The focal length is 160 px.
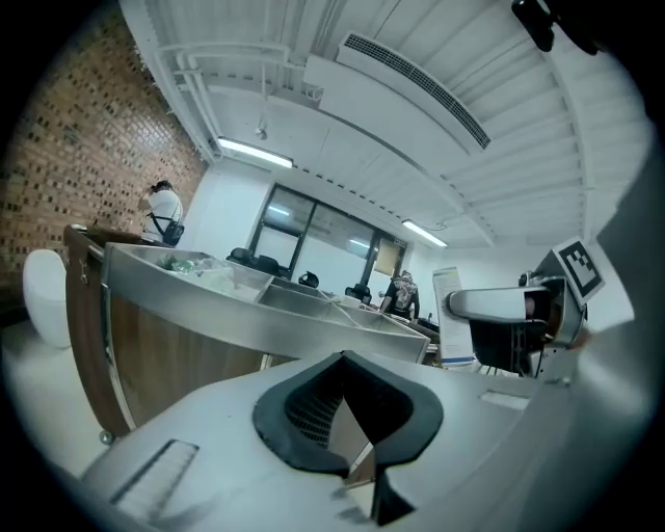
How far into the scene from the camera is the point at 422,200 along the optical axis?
231.4 centimetres

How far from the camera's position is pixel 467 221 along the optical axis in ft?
7.427

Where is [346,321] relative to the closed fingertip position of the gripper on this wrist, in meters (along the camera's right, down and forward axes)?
(0.022, 0.082, 0.256)

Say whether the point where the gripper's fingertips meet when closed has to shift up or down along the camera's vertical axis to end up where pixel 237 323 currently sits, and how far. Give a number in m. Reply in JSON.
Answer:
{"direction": "down", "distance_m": 0.036}

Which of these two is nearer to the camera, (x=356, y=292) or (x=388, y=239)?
(x=356, y=292)

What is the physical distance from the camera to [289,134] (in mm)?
1765

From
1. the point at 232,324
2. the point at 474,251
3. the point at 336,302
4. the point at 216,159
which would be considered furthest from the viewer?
the point at 474,251

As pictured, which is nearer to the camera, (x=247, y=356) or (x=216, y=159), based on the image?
(x=247, y=356)

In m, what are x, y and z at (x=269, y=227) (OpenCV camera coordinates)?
(-1.249, -0.752, 2.861)

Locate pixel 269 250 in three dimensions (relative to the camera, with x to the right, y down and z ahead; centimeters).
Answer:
(-125.3, -28.9, 290.6)

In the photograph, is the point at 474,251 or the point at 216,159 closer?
the point at 216,159

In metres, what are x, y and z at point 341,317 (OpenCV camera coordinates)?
(0.019, 0.135, 0.396)

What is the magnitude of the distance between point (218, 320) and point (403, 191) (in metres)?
2.817

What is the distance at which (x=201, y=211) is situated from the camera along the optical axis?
7.283ft

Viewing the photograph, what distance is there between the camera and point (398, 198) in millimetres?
2563

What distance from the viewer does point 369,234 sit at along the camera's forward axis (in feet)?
11.308

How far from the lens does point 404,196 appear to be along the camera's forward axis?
243.5cm

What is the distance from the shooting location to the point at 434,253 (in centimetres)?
363.6

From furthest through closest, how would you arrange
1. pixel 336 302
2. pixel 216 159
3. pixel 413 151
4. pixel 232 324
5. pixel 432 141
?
pixel 216 159, pixel 413 151, pixel 432 141, pixel 336 302, pixel 232 324

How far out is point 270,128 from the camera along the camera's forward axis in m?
1.679

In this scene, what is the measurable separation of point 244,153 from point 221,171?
22.07 inches

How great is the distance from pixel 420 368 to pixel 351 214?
11.192 feet

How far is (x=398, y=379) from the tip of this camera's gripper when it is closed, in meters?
0.053

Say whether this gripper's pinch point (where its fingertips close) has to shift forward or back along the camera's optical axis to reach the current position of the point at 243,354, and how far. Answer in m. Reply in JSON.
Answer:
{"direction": "forward", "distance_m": 0.106}

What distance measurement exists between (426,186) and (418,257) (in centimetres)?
197.6

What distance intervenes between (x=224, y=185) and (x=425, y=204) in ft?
11.764

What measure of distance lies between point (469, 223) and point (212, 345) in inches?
137.90
